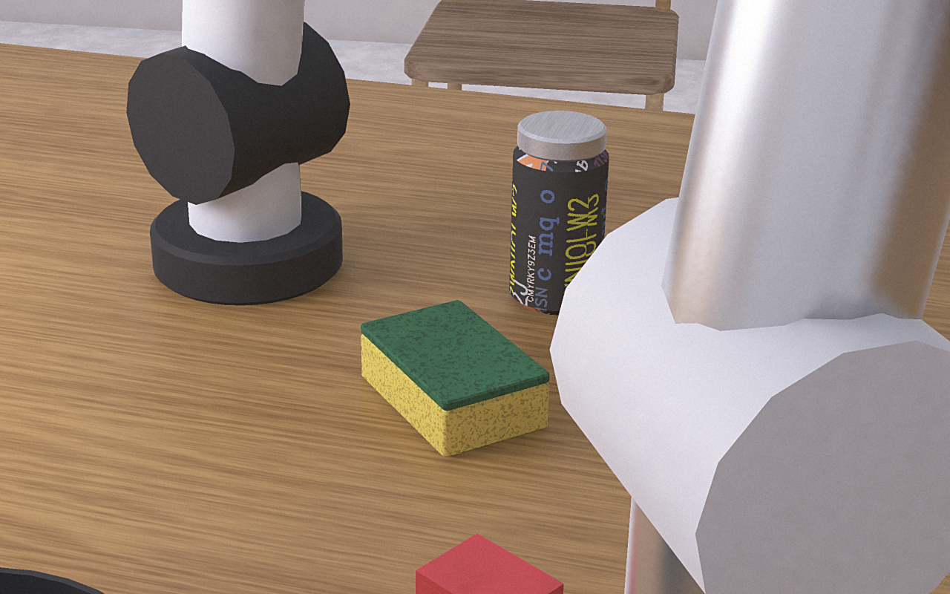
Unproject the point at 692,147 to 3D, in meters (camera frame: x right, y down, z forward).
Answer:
(0.066, -0.046, 0.454)

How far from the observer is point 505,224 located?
43.31 inches

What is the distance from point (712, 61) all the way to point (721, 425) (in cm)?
10.7

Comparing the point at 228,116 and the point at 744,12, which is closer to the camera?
the point at 744,12

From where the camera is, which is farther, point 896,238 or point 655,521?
point 655,521

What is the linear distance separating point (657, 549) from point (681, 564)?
0.037ft

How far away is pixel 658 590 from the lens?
499mm

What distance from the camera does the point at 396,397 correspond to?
85.3 centimetres

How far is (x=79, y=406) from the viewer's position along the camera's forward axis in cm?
86.0

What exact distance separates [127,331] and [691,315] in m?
0.564

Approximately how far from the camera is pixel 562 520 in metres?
0.766

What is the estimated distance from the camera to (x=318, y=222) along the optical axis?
3.321 feet

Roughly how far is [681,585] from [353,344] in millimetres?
470

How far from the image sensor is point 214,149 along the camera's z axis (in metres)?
0.927

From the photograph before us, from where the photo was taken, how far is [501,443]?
831 mm

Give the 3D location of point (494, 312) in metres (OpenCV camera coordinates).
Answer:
(0.013, 0.010, 0.972)

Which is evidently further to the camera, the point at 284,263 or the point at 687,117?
the point at 687,117

